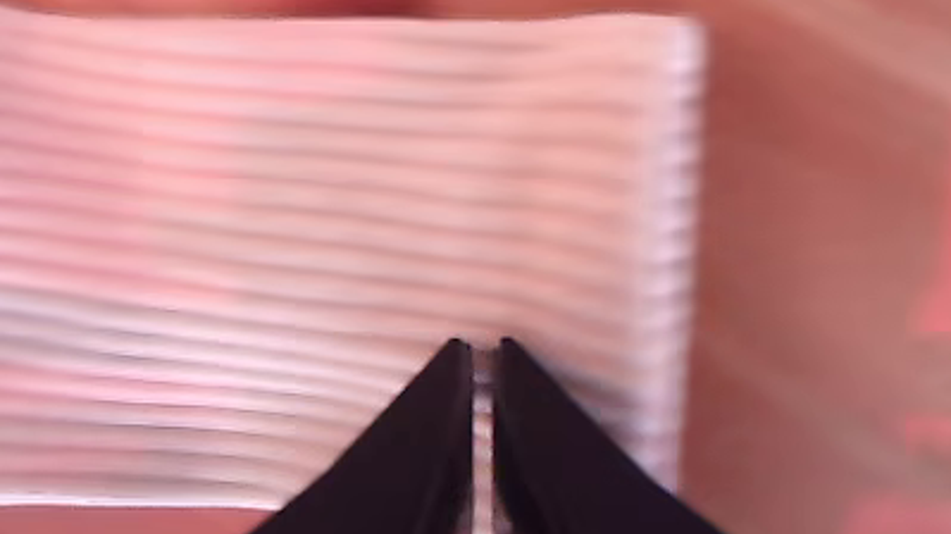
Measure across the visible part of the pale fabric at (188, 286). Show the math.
True size ≈ 6.6 cm
Edges: (182, 503), (196, 19)
Apparent size = sqrt((196 - 182)^2 + (503 - 19)^2) = 484 px
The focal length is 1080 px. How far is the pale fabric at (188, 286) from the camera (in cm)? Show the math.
Distance from the camera = focal length * true size / apparent size = 1080 * 6.6 / 484 = 14.7 cm
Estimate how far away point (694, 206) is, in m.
0.13
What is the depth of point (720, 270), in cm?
13.2
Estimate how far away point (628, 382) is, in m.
0.13
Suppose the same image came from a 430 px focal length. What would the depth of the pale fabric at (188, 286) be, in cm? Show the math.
Distance from the camera = focal length * true size / apparent size = 430 * 6.6 / 484 = 5.9 cm
